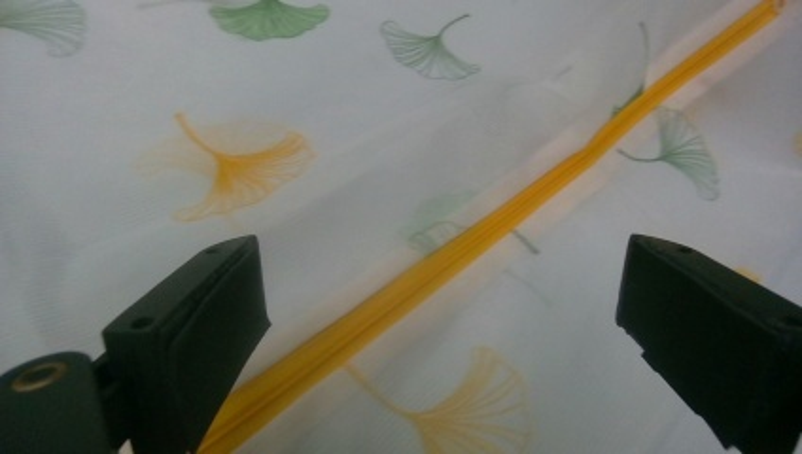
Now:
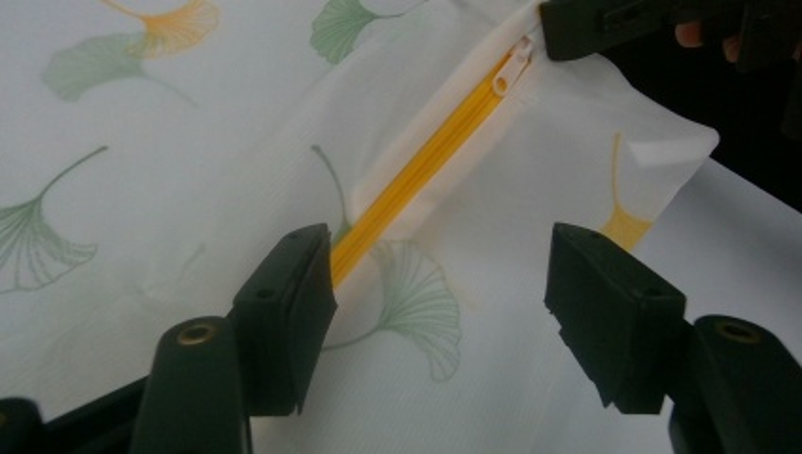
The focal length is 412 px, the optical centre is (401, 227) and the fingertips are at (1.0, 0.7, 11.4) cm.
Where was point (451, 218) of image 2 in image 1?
[713, 103]
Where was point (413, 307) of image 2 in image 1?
[681, 155]
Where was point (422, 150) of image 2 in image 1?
[707, 43]
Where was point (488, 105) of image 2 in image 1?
[765, 19]
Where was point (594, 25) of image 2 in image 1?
out of view
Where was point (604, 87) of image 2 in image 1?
out of view
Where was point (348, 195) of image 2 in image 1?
[647, 68]
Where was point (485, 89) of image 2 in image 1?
[765, 6]
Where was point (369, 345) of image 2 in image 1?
[653, 167]
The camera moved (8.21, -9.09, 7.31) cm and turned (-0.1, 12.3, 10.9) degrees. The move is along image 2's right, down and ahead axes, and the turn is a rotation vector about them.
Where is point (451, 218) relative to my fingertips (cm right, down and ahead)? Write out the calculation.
Match in image 1: (713, 103)
Lens distortion: small
With the camera's turn undone = (713, 103) rotated by (0.1, -12.3, -10.9) degrees = (568, 74)
Shift in y = 74 - 218 = -144 px
Pixels from centre = 74 - 227 = -153 px
Depth = (focal length · move down - pixels from centre · move ahead) / shift = (412 · (-9.09) - (-153) · 7.31) / (-144) = (-3745.08 - (-1118.43)) / (-144) = -2626.65 / (-144) = 18.2 cm
Right of the camera = (x - centre x) · depth / focal length = (451 - 401) · 18.2 / 412 = 2.2 cm
Down from the camera = (y - centre y) · depth / focal length = (218 - 227) · 18.2 / 412 = -0.4 cm
From the fingertips = (right, down, depth) - fingertips = (2.2, -0.4, 18.2) - (1.0, 0.7, 11.4) = (1.2, -1.1, 6.8) cm
Between the fingers? no
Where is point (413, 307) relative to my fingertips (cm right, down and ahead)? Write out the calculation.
Match in image 1: (681, 155)
Lens distortion: small
With the camera's turn undone = (681, 155) rotated by (0.1, -12.3, -10.9) degrees = (551, 123)
Shift in y = 123 - 307 = -184 px
Pixels from centre = 123 - 227 = -104 px
Depth = (focal length · move down - pixels from centre · move ahead) / shift = (412 · (-9.09) - (-104) · 7.31) / (-184) = (-3745.08 - (-760.24)) / (-184) = -2984.84 / (-184) = 16.2 cm
Right of the camera = (x - centre x) · depth / focal length = (413 - 401) · 16.2 / 412 = 0.5 cm
Down from the camera = (y - centre y) · depth / focal length = (307 - 227) · 16.2 / 412 = 3.1 cm
From the fingertips = (right, down, depth) - fingertips = (0.5, 3.1, 16.2) - (1.0, 0.7, 11.4) = (-0.5, 2.4, 4.8) cm
Between the fingers? no
